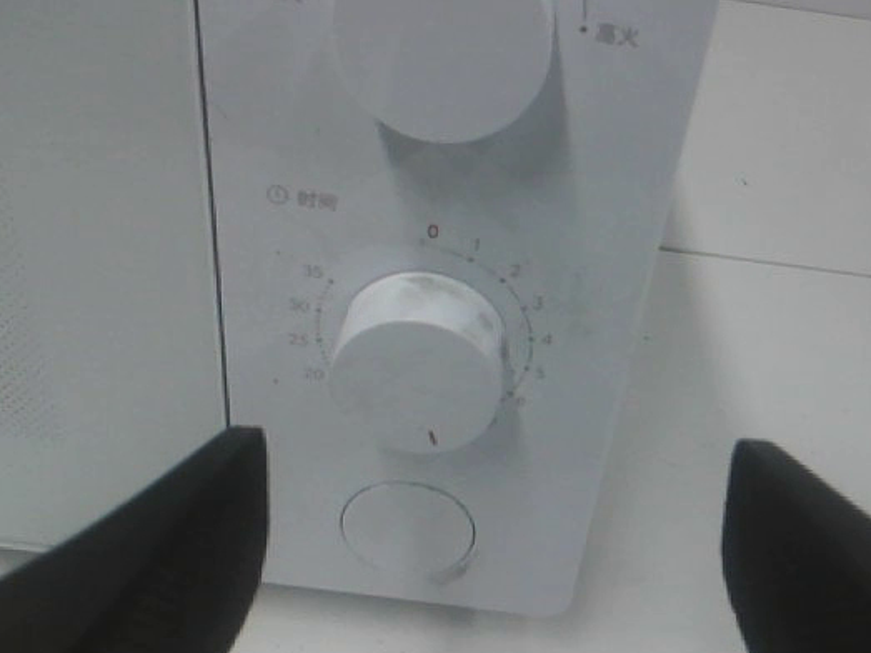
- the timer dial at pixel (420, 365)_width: 35 millimetres
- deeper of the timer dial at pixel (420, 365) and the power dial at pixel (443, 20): The timer dial
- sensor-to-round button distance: 220 millimetres
